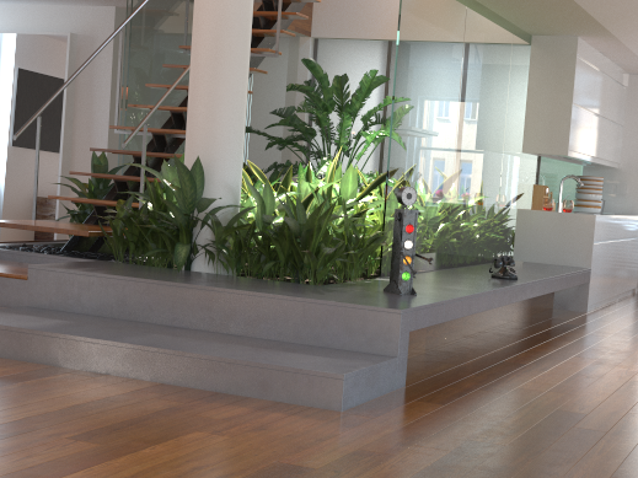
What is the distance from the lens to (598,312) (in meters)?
8.92

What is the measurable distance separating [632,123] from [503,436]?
7674 millimetres

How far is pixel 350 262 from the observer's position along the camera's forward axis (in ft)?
19.5

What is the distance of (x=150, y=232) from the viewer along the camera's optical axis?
20.7ft

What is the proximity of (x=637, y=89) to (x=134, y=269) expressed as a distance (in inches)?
271

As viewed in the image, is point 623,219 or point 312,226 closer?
point 312,226

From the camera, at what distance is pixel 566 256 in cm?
894

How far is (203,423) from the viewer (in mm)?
4085

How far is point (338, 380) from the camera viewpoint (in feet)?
14.5

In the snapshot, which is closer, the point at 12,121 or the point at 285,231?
the point at 285,231

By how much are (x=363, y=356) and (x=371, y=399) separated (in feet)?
0.85

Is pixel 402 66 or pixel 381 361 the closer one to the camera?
pixel 381 361

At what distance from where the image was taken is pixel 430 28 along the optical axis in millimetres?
6893

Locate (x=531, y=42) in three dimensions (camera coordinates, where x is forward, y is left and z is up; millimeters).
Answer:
(9033, -1776, 1644)

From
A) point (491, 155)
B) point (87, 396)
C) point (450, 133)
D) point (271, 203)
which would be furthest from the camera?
point (491, 155)

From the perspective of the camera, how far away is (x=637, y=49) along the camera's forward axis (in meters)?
9.44

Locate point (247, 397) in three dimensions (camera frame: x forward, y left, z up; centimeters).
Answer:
(460, 30, -67)

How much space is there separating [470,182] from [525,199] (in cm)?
161

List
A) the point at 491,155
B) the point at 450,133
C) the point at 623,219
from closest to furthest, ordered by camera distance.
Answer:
the point at 450,133 < the point at 491,155 < the point at 623,219

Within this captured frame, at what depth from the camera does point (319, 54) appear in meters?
10.6

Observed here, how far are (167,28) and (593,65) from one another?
371 cm

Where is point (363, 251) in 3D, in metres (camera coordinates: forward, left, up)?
(6.16, -0.25, -0.07)

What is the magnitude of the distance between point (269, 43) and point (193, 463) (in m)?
5.55
